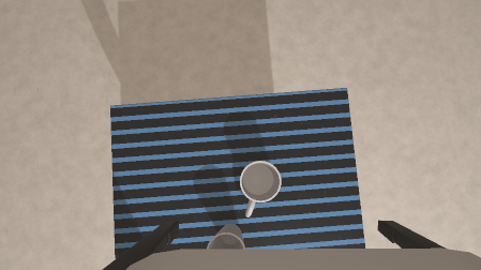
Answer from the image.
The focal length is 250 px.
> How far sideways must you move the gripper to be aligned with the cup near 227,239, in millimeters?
65 to the left
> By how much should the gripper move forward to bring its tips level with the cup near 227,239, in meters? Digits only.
0.363
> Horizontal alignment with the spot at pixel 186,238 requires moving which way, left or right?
left
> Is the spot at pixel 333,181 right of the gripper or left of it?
right
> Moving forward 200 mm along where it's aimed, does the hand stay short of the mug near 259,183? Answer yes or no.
Yes.
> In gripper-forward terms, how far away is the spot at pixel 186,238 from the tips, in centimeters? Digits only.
36.6
